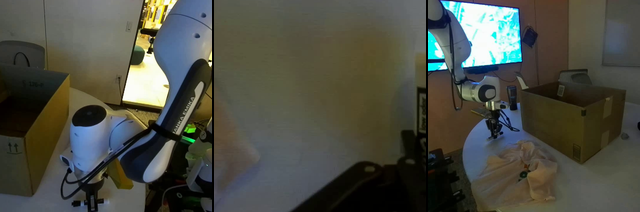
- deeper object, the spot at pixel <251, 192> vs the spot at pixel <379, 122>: The spot at pixel <251, 192>.
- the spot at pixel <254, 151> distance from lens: 20 cm.
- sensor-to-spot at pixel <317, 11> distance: 17 cm.
